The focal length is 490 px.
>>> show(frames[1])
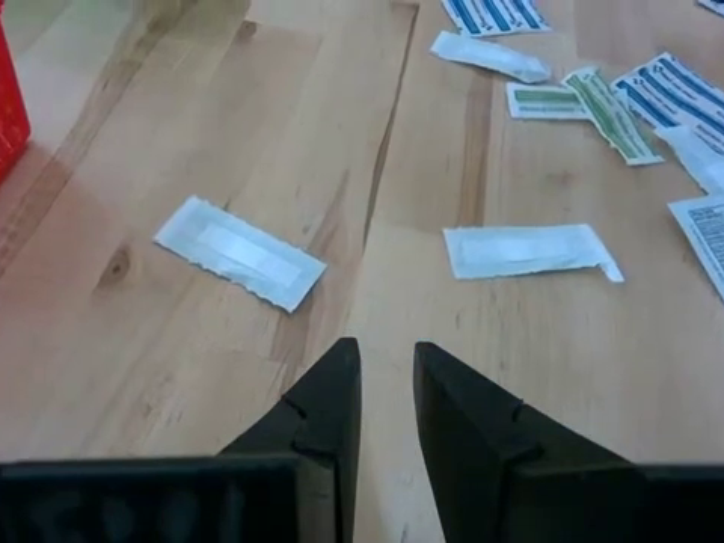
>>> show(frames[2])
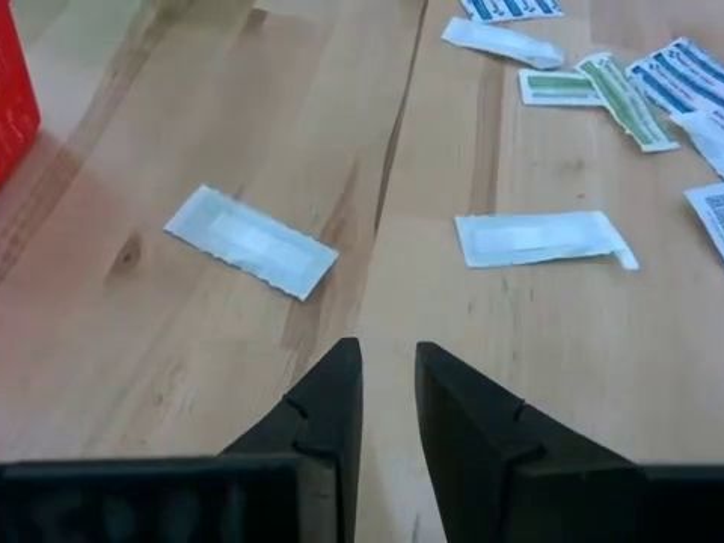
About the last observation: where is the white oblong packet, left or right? Right.
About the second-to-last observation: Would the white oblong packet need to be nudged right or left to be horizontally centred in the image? Right.
